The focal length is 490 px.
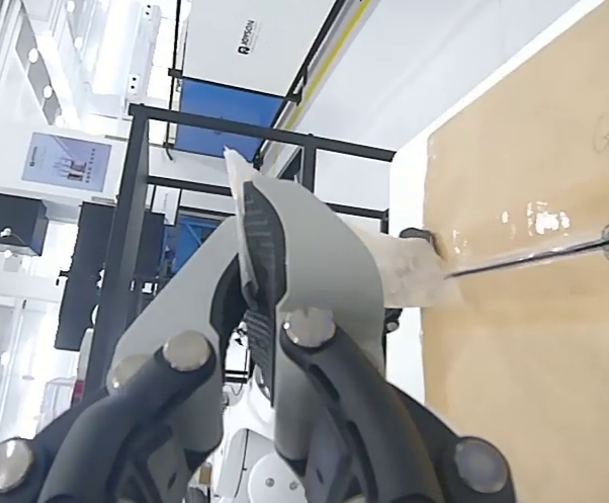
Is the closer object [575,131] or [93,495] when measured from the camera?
[93,495]

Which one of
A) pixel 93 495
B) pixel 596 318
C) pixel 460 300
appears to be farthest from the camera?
pixel 460 300

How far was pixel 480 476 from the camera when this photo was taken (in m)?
0.074

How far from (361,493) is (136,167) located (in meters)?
0.866

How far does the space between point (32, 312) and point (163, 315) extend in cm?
627.1

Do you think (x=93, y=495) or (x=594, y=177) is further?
(x=594, y=177)

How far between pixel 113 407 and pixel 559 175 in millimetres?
247

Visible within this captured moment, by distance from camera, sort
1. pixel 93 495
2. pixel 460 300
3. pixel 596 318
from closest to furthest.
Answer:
pixel 93 495 < pixel 596 318 < pixel 460 300

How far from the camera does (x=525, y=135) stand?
0.282 m

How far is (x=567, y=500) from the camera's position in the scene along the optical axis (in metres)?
0.235

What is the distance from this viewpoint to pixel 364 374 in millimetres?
81

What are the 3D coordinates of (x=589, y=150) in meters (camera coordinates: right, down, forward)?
(0.135, -0.046, 0.238)

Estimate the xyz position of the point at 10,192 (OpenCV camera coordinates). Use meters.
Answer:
(-2.190, -0.378, 3.441)

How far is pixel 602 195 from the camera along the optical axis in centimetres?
22.8

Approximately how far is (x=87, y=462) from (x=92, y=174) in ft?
12.659

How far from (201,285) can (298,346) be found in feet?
0.089

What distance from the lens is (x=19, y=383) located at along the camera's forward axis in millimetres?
5423

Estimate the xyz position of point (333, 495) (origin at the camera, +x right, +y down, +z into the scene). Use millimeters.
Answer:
(4, 40, 84)

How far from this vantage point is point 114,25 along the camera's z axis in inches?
215.09

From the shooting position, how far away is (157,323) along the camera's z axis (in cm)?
9.4

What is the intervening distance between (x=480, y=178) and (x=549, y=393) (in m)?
0.133

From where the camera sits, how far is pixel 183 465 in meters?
0.088
